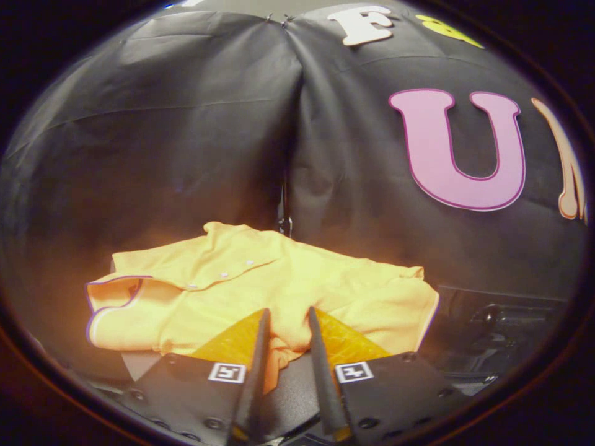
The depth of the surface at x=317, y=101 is 52.3cm.
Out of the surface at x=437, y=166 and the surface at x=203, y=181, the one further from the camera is the surface at x=203, y=181.
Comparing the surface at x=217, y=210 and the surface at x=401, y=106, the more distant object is the surface at x=217, y=210.
